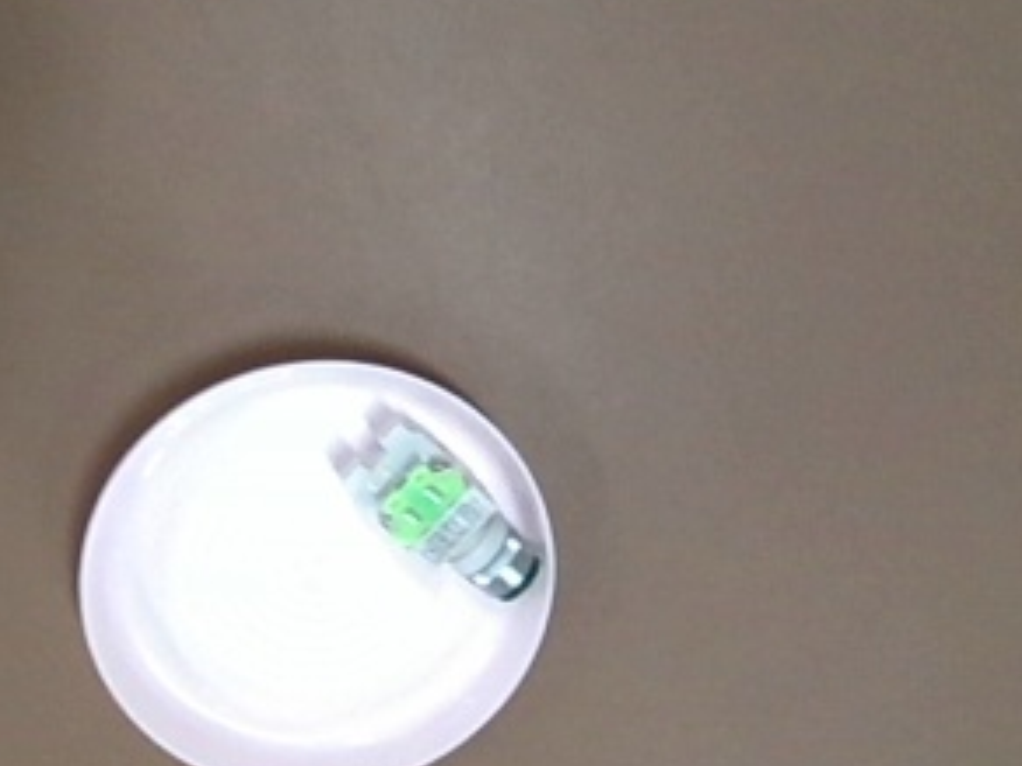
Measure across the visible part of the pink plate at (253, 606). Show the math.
Physical span ≈ 18.6 cm
Edges: (78, 577), (554, 577)
Apparent span = 554 - 78 = 476 px
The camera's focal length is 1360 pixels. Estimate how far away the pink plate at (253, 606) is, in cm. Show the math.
Distance = focal length · physical span / apparent span = 1360 · 18.6 / 476 = 53.1 cm
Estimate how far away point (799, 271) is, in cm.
52.5
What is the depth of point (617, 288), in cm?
52.0
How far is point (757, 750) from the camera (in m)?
0.591
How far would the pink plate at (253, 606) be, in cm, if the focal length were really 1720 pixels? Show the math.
Distance = focal length · physical span / apparent span = 1720 · 18.6 / 476 = 67.2 cm
